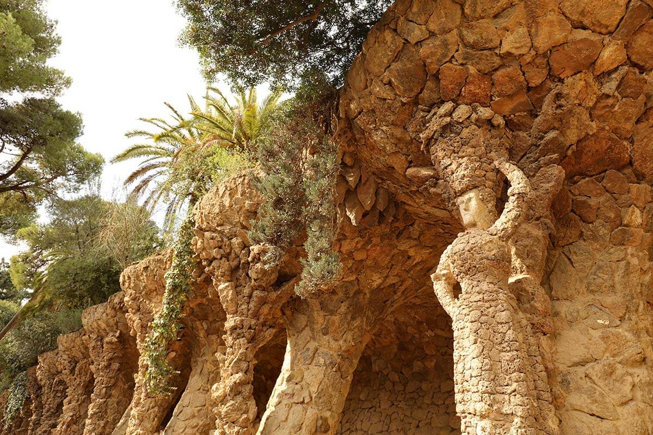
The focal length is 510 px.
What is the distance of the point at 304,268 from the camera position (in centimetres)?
620

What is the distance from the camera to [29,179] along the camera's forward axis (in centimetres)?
1118

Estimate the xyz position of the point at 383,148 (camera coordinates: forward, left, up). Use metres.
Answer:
(5.40, -0.61, 0.74)

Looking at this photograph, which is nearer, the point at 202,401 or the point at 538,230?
the point at 538,230

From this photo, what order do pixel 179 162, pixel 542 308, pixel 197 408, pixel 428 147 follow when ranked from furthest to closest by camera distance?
pixel 179 162
pixel 197 408
pixel 428 147
pixel 542 308

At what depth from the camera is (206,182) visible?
10539 mm

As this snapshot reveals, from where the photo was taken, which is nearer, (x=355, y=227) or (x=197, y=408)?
(x=355, y=227)

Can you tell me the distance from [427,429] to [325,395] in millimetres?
2905

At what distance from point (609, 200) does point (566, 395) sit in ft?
6.02

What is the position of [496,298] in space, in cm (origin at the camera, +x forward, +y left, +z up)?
(405, -136, -65)

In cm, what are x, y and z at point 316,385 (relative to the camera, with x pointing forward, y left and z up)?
(639, 12, -212)

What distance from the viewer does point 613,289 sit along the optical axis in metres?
4.47

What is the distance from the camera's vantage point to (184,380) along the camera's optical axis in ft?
29.5

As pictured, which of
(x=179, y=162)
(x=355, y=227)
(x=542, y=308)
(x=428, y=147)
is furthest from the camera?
(x=179, y=162)

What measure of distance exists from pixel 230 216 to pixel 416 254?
8.53ft

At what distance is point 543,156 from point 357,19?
292cm

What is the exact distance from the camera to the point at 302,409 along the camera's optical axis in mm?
6281

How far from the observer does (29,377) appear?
41.2 feet

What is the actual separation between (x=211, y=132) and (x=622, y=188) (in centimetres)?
900

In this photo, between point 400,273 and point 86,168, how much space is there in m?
8.48

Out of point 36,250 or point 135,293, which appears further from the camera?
point 36,250

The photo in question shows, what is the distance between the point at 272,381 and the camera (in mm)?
10031

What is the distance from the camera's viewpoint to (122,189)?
13820 millimetres
